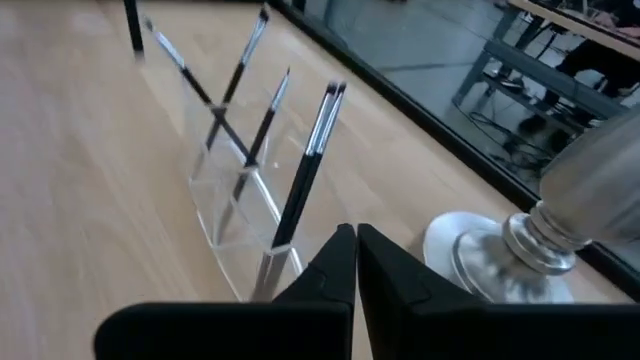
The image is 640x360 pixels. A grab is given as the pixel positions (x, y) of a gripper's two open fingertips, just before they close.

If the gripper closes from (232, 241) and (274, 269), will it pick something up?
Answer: No

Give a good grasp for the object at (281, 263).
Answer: [[293, 126], [342, 150]]

